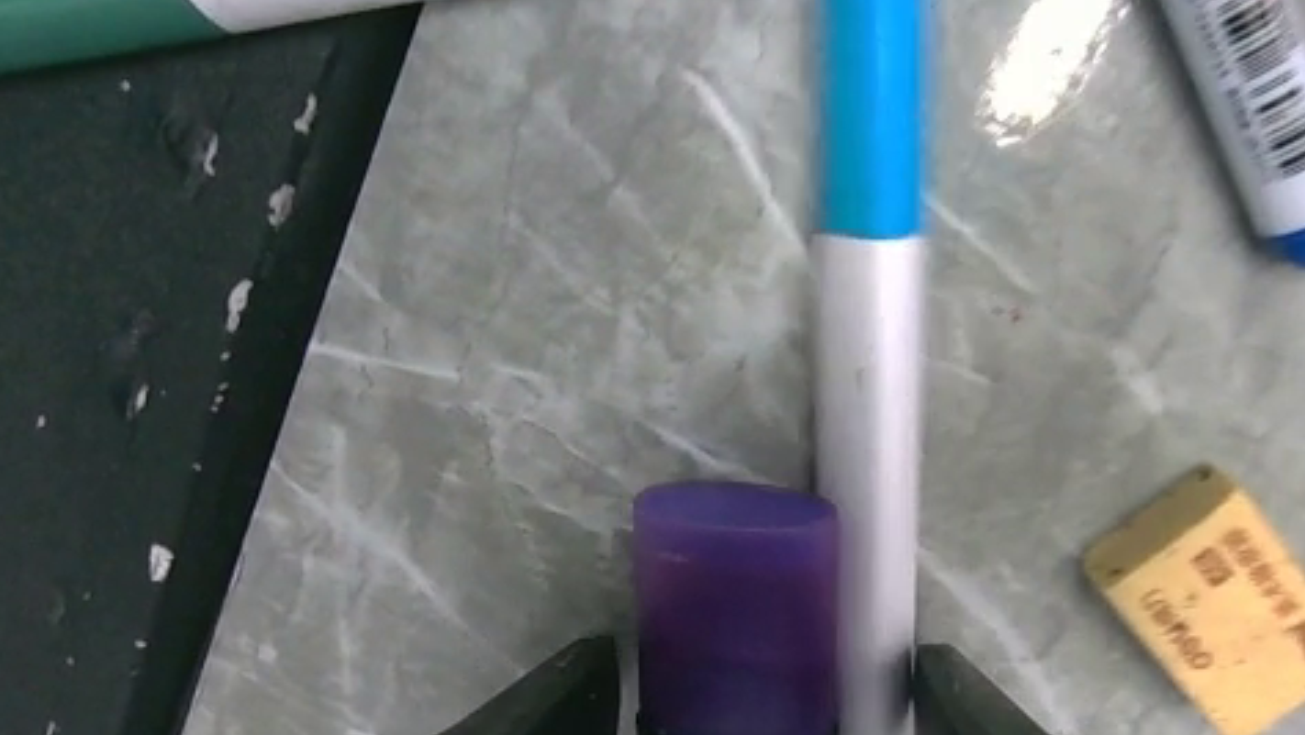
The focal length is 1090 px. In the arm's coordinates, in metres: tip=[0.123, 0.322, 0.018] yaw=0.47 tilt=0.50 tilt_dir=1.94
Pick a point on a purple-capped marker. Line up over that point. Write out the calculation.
Purple-capped marker: pixel (736, 562)
Going straight down, the gripper lands at: (758, 664)
Gap right in the picture ≈ -0.003 m
Gap up in the picture ≈ 0.021 m
Picture right, in the arm's axes = (cos(yaw), sin(yaw)) = (cos(0.47), sin(0.47)) = (0.892, 0.453)
Picture up, in the arm's axes = (-sin(yaw), cos(yaw)) = (-0.453, 0.892)
Move = gap right · picture right + gap up · picture up = -0.003 · (0.892, 0.453) + 0.021 · (-0.453, 0.892) = (-0.012, 0.017) m
Target = tip + move = (0.123, 0.322) + (-0.012, 0.017) = (0.111, 0.339) m
Distance to move = √((-0.012)² + 0.017²) = 0.021 m
Lined up to begin with (within 0.02 m)? 0.021 ≥ 0.02, so no
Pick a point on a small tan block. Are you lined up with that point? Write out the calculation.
Small tan block: pixel (1201, 579)
Going straight down, the gripper lands at: (758, 664)
Gap right in the picture ≈ 0.057 m
Gap up in the picture ≈ 0.015 m
Picture right, in the arm's axes = (cos(yaw), sin(yaw)) = (cos(0.47), sin(0.47)) = (0.892, 0.453)
Picture up, in the arm's axes = (-sin(yaw), cos(yaw)) = (-0.453, 0.892)
Move = gap right · picture right + gap up · picture up = 0.057 · (0.892, 0.453) + 0.015 · (-0.453, 0.892) = (0.044, 0.039) m
Target = tip + move = (0.123, 0.322) + (0.044, 0.039) = (0.167, 0.361) m
Distance to move = √(0.044² + 0.039²) = 0.059 m
Lined up (within 0.02 m)? 0.059 ≥ 0.02, so no
